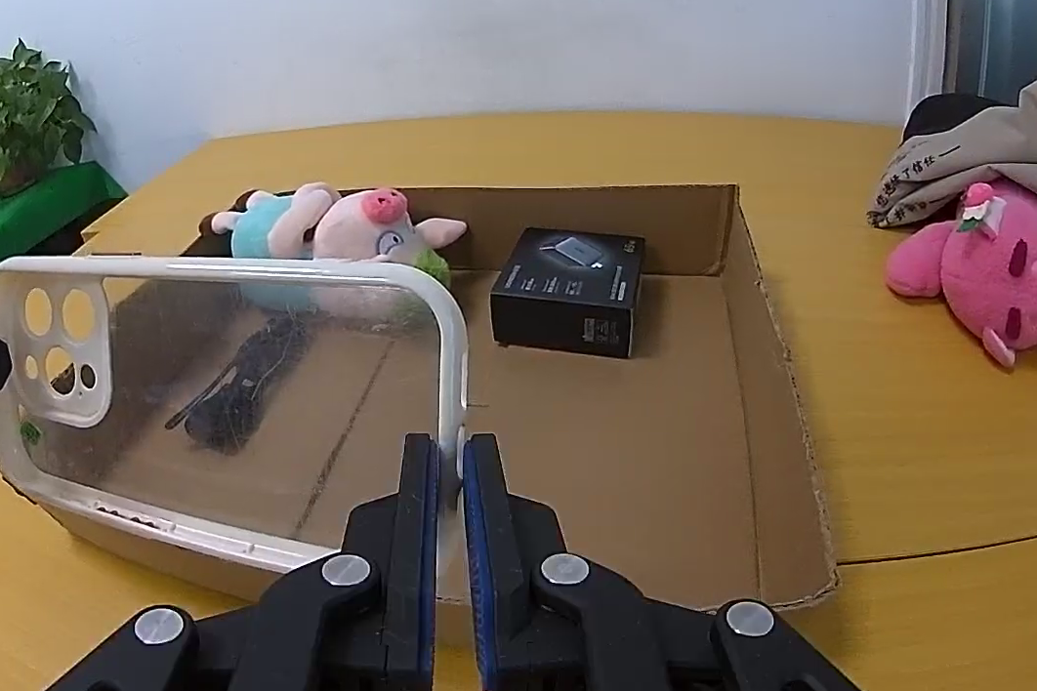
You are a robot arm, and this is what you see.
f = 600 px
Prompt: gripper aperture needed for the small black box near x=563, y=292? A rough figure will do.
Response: About 98 mm.

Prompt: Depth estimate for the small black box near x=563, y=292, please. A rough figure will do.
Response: 404 mm from the camera.

